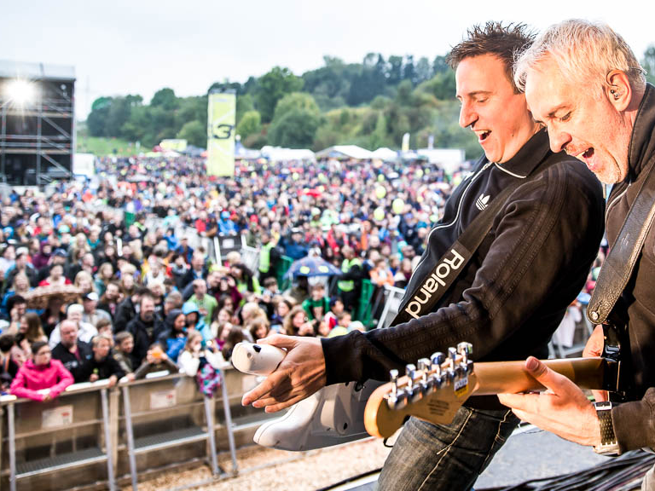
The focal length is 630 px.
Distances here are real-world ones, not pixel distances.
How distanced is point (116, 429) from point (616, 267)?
4937mm

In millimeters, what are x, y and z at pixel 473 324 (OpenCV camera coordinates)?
(315, 170, 1349)

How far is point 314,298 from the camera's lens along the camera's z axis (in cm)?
788

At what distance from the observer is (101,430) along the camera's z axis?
17.5ft

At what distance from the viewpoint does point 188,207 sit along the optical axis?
16.3m

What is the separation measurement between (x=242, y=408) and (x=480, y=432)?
4.69m

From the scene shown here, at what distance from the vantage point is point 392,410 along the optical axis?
1016 mm

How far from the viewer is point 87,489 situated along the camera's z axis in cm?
524

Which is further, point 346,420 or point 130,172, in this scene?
point 130,172

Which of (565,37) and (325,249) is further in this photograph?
(325,249)

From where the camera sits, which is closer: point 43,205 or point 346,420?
point 346,420

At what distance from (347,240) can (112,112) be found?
89.8 ft

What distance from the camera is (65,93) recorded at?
79.6ft

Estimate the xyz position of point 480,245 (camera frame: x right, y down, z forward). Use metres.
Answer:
(0.38, 0.00, 1.54)

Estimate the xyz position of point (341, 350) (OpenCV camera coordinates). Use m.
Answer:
(0.03, 0.21, 1.29)

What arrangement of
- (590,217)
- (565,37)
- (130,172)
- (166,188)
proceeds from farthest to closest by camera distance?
(130,172), (166,188), (590,217), (565,37)

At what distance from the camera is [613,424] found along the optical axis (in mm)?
1058

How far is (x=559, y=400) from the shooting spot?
1.09 m

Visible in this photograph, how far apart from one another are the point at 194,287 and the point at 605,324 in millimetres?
7039

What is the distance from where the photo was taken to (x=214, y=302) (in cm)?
795

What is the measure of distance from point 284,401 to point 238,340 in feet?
15.6

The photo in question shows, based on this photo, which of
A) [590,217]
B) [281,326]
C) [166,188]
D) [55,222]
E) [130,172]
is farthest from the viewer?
[130,172]

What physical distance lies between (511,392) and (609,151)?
1.68 feet
